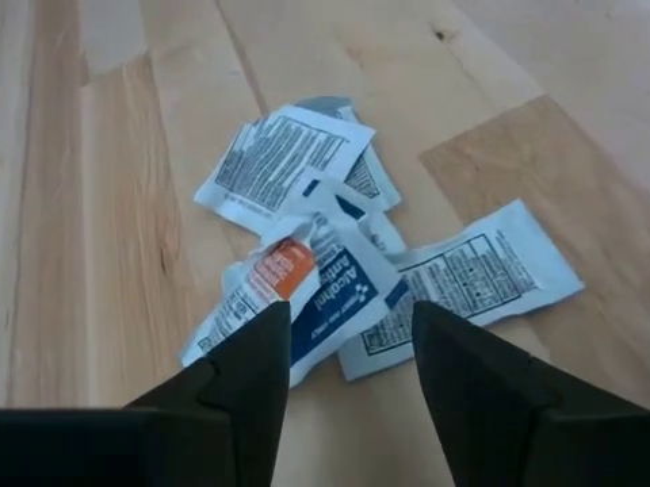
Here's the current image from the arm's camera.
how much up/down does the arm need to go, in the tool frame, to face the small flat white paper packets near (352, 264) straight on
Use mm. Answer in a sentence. The TCP, moving up or down in the tool frame to center on the small flat white paper packets near (352, 264), needs to go 10 millimetres up.
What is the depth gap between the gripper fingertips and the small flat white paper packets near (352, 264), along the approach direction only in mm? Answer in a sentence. Projected onto the approach axis, the distance from the fingertips to the small flat white paper packets near (352, 264) comes to 15 millimetres.
